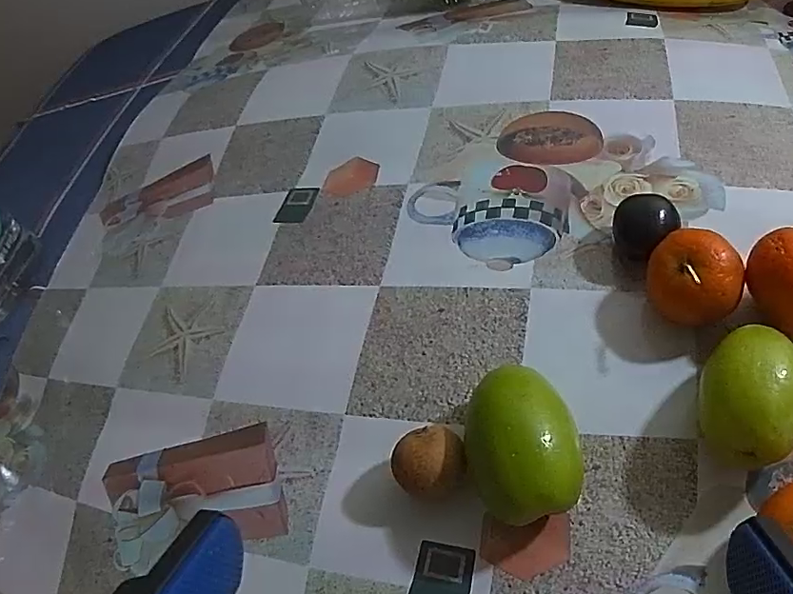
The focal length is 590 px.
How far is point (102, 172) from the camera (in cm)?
36.2
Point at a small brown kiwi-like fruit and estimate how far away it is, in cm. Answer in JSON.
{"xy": [429, 457], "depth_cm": 18.6}
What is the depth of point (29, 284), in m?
0.316
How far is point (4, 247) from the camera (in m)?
0.296
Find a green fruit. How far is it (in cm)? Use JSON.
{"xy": [519, 427], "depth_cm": 17.4}
